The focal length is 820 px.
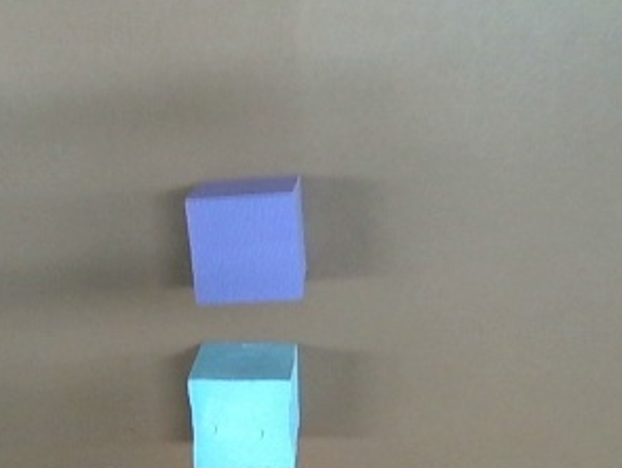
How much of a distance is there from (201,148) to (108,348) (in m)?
0.15

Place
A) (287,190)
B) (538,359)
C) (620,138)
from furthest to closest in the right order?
1. (538,359)
2. (620,138)
3. (287,190)

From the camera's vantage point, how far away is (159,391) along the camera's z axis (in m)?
0.53

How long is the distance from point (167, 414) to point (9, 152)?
0.648 feet

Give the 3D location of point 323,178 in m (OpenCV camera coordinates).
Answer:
(0.007, -0.033, 0.491)

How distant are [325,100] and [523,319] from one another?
0.595ft

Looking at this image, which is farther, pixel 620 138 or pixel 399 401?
pixel 399 401

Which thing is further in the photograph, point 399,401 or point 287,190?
point 399,401

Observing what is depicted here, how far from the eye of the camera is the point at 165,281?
0.51 metres

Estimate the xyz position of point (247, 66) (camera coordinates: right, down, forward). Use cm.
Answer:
(-3.7, -9.7, 47.5)

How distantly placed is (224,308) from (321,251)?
0.238 ft

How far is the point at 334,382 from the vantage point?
52.6cm

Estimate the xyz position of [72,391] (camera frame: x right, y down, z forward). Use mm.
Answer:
(-159, 105, 535)

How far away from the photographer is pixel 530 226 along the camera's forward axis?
19.43 inches

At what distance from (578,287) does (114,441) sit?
0.32 metres

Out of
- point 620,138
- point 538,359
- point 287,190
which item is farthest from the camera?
point 538,359

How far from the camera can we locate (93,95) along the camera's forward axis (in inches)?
19.03

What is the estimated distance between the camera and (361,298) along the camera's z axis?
1.674 ft

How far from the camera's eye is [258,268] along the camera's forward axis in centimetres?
44.7

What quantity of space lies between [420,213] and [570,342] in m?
0.12

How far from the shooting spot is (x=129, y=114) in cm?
48.6

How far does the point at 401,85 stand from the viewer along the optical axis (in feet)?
1.56

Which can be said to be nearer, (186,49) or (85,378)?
(186,49)
